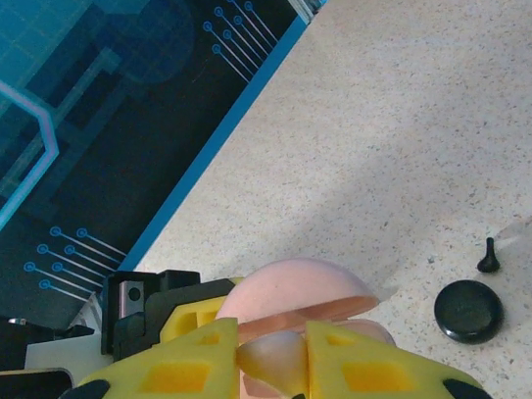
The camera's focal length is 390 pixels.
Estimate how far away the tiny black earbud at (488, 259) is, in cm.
32.5
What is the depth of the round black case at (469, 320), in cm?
29.2
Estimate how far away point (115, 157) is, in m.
0.694
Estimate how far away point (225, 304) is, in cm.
10.8
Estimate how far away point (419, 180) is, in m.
0.401
